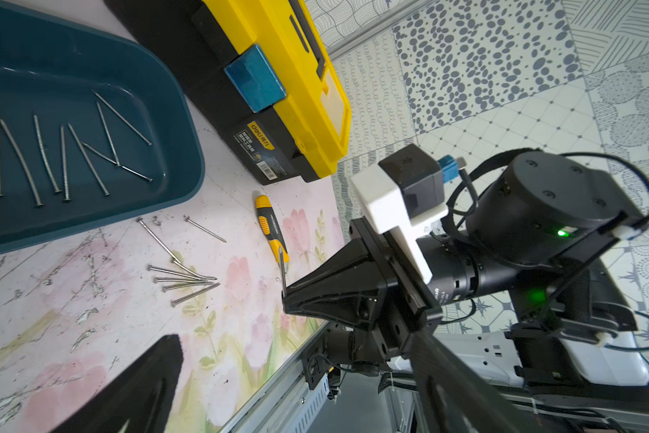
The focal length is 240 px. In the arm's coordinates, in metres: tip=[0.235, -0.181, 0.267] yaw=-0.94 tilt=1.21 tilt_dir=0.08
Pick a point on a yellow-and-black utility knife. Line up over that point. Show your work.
Yellow-and-black utility knife: at (272, 231)
Spot straight below the gripper: (77, 343)
Error right in the picture ~ 0.236 m
Error up in the picture ~ 0.173 m
Picture right, in the arm's axes = (cos(yaw), sin(yaw)) = (cos(-0.94), sin(-0.94)) = (0.590, -0.808)
Picture up, in the arm's axes = (-sin(yaw), cos(yaw)) = (0.808, 0.590)
Move = error right * picture right + error up * picture up = 0.236 * (0.590, -0.808) + 0.173 * (0.808, 0.590) = (0.279, -0.089) m
Target = tip + move = (0.235, -0.181) + (0.279, -0.089) = (0.514, -0.270) m
Length of the move = sqrt(0.279**2 + (-0.089)**2) = 0.293 m
Lined up already (within 0.02 m)? 0.293 >= 0.02, so no
